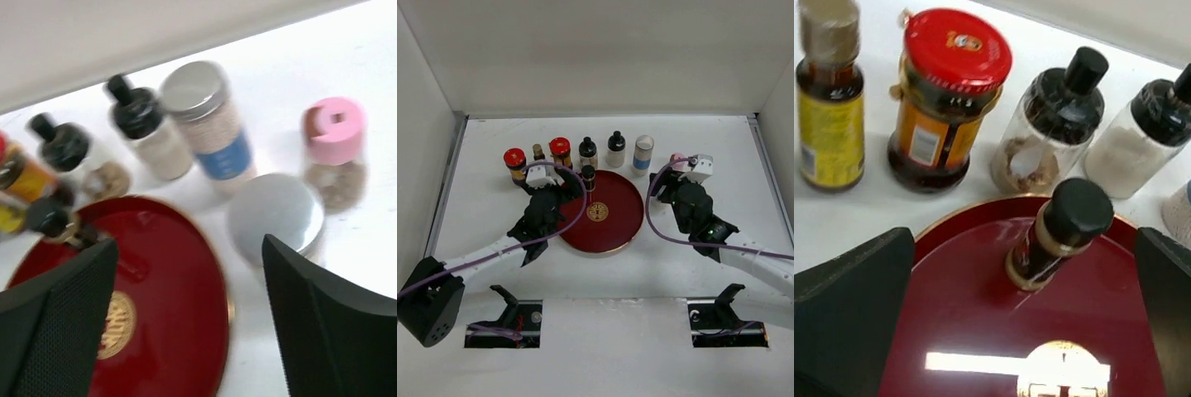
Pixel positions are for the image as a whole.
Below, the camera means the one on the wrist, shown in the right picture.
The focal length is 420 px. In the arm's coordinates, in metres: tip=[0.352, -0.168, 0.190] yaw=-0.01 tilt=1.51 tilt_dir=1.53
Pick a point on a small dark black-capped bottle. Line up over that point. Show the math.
Small dark black-capped bottle: at (1060, 234)
Going straight down, the gripper lands at: (926, 355)
Gap right in the image ≈ 0.055 m
Gap up in the image ≈ 0.055 m
Image right, in the arm's axes = (cos(yaw), sin(yaw)) = (cos(-0.01), sin(-0.01)) = (1.000, -0.010)
Image up, in the arm's axes = (-sin(yaw), cos(yaw)) = (0.010, 1.000)
Move = gap right × image right + gap up × image up = 0.055 × (1.000, -0.010) + 0.055 × (0.010, 1.000) = (0.056, 0.054) m
Goal = tip + move = (0.352, -0.168) + (0.056, 0.054) = (0.408, -0.114) m
Distance to move = √(0.056² + 0.054²) = 0.078 m
Lined up to begin with (within 0.02 m)? 0.078 ≥ 0.02, so no
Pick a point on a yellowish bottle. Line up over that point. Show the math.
Yellowish bottle: at (830, 87)
Going straight down, the gripper lands at: (926, 355)
Gap right in the image ≈ -0.090 m
Gap up in the image ≈ 0.109 m
Image right, in the arm's axes = (cos(yaw), sin(yaw)) = (cos(-0.01), sin(-0.01)) = (1.000, -0.010)
Image up, in the arm's axes = (-sin(yaw), cos(yaw)) = (0.010, 1.000)
Move = gap right × image right + gap up × image up = -0.090 × (1.000, -0.010) + 0.109 × (0.010, 1.000) = (-0.089, 0.110) m
Goal = tip + move = (0.352, -0.168) + (-0.089, 0.110) = (0.263, -0.058) m
Distance to move = √((-0.089)² + 0.110²) = 0.141 m
Lined up to begin with (within 0.02 m)? 0.141 ≥ 0.02, so no
